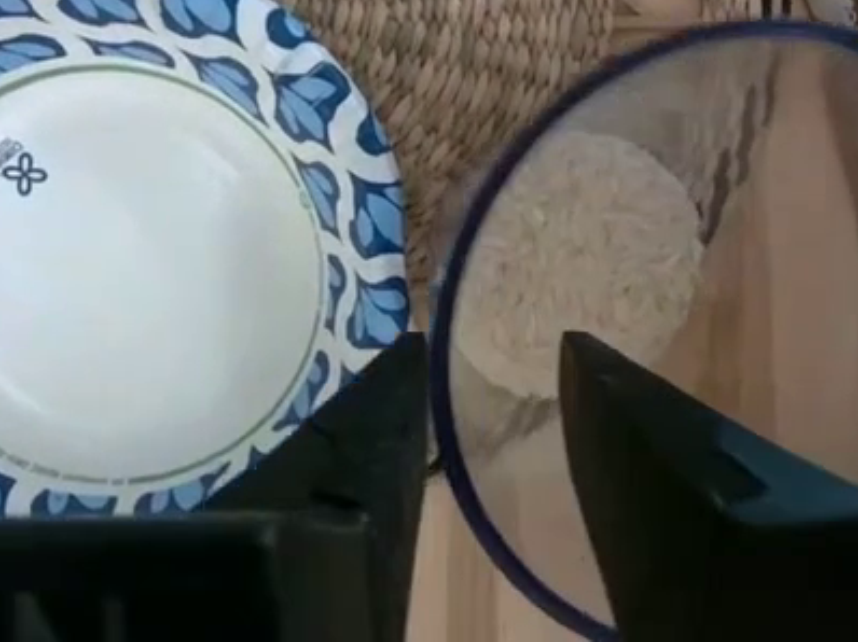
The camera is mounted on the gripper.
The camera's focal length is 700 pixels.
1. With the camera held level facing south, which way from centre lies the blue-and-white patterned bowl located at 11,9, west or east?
East.
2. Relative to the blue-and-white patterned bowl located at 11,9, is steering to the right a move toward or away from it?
Away from.
